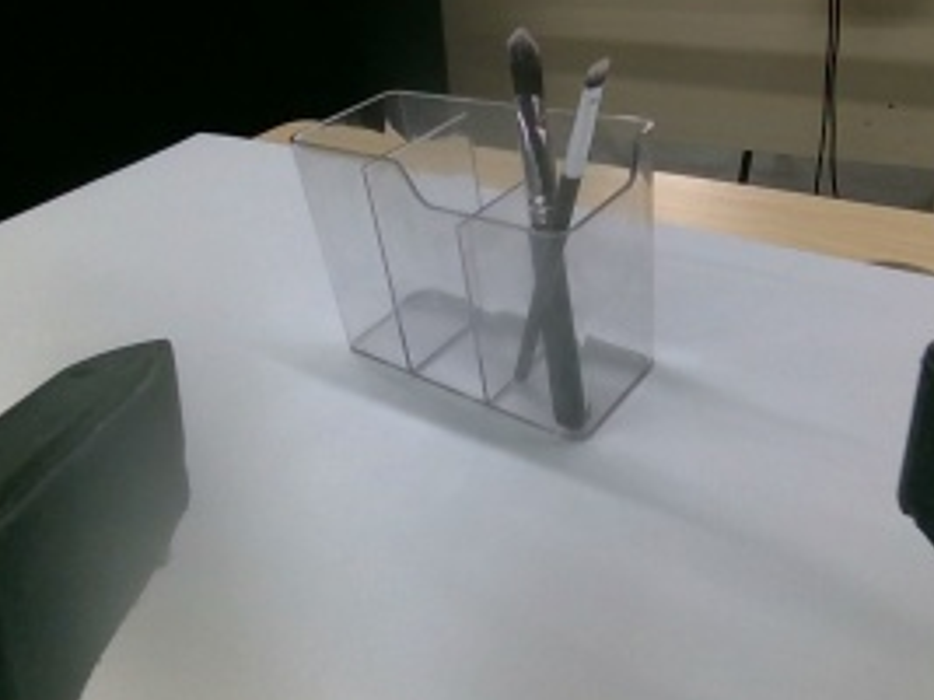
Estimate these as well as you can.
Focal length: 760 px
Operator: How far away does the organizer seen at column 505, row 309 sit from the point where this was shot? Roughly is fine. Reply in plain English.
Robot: From the lens, the organizer seen at column 505, row 309 is about 0.26 metres away.
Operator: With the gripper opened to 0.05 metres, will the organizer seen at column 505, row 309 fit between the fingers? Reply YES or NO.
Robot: NO.
